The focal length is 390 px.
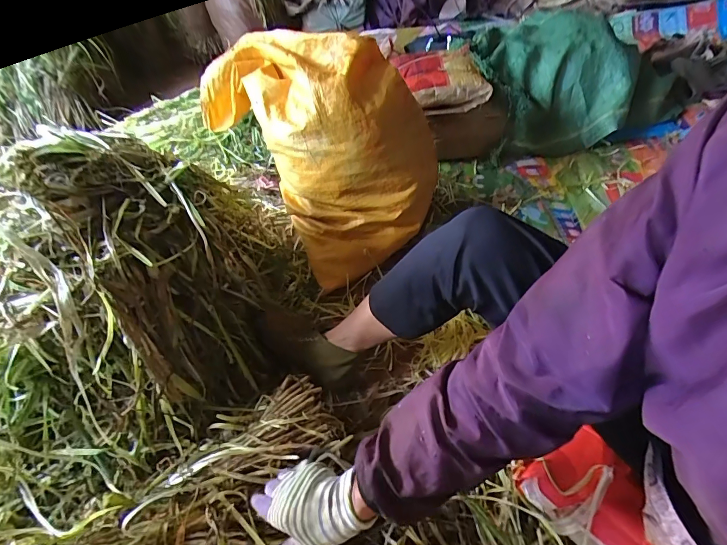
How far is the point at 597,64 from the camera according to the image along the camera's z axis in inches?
49.96

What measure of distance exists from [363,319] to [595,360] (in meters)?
0.39

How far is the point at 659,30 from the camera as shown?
1.85 metres

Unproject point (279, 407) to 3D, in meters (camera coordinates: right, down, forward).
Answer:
(-0.131, 0.211, 0.603)

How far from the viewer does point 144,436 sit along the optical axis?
59.2cm

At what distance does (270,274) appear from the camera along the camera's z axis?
846 millimetres

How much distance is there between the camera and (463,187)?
1.19 m

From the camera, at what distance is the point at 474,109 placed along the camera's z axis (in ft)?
3.89

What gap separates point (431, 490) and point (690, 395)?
0.24 m

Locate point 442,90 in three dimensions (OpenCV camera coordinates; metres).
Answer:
(0.234, -0.539, 1.144)

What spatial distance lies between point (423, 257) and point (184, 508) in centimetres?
44.4

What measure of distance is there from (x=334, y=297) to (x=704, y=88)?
1.63m

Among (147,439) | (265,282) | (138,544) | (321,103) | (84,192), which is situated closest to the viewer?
(138,544)

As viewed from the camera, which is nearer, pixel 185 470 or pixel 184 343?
pixel 185 470

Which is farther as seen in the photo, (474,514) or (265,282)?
(265,282)

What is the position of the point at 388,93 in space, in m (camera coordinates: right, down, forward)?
(0.052, -0.374, 0.811)

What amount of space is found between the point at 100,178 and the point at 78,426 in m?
0.38

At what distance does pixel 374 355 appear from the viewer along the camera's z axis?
30.93 inches

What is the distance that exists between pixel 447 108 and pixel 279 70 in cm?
57.0

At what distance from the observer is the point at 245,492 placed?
503mm

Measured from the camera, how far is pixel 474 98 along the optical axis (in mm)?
1169

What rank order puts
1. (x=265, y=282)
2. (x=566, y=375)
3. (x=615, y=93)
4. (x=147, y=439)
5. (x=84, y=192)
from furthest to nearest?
(x=615, y=93) → (x=265, y=282) → (x=147, y=439) → (x=84, y=192) → (x=566, y=375)

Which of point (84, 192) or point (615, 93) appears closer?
point (84, 192)
